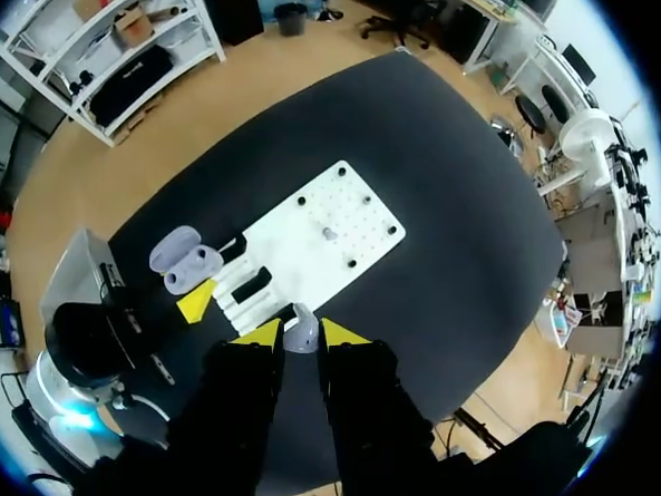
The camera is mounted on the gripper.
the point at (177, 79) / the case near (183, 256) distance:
2051 mm
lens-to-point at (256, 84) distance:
1236 mm
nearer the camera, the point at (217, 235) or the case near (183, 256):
the case near (183, 256)
